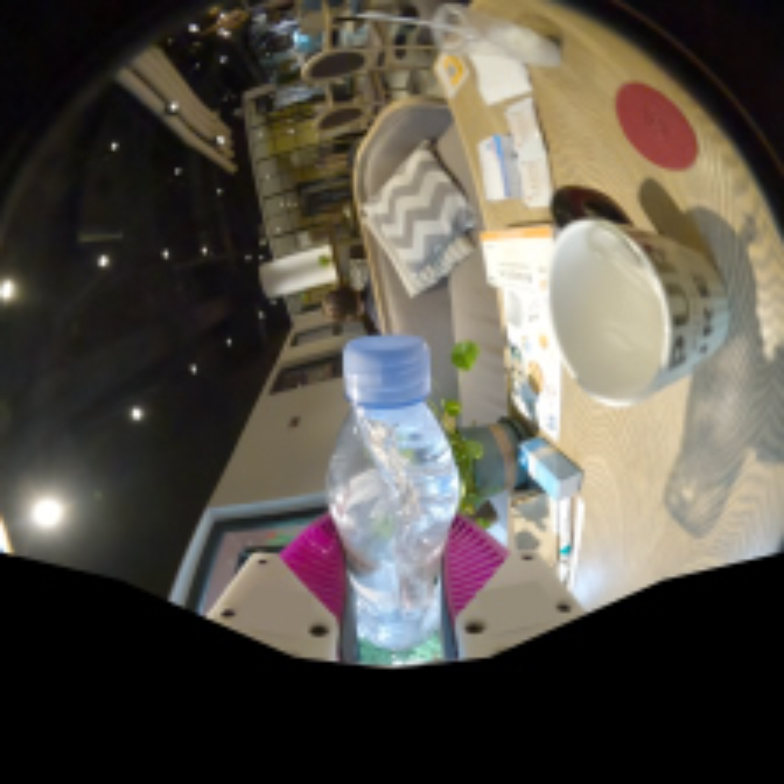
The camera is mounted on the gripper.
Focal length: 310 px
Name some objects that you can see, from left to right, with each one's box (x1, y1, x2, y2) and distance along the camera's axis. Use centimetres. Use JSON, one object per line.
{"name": "gray sofa", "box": [354, 98, 508, 424], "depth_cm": 123.4}
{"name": "gray chevron pillow", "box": [360, 144, 476, 298], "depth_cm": 97.9}
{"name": "green potted plant", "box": [430, 343, 528, 528], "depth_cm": 47.1}
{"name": "small blue box", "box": [518, 438, 584, 500], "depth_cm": 38.8}
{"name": "black round object", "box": [550, 186, 630, 228], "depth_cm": 13.2}

